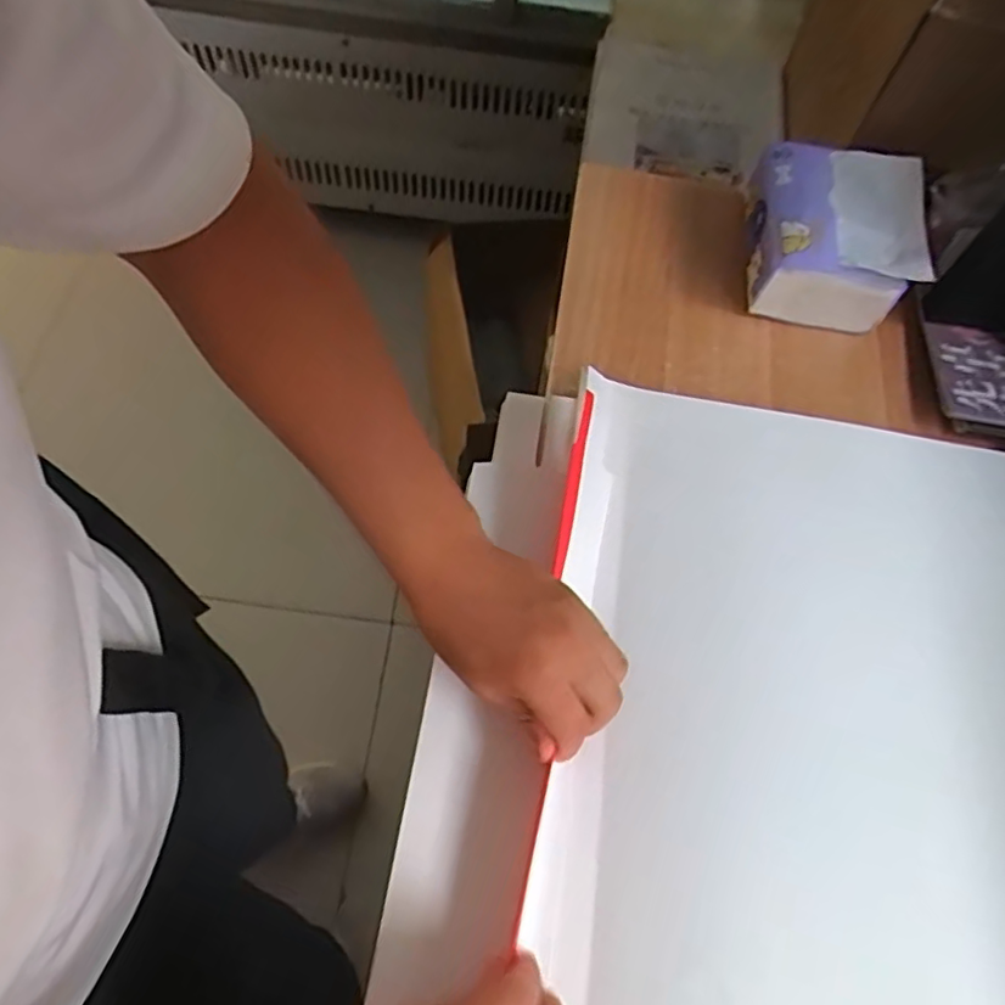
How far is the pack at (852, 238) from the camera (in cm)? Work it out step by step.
Opposite edges: (842, 149), (842, 333)
Actual size ≈ 14.8 cm
Apparent size = 333 - 149 = 184 px
Focal length ≈ 710 px
Depth = focal length · actual size / apparent size = 710 · 14.8 / 184 = 57.1 cm
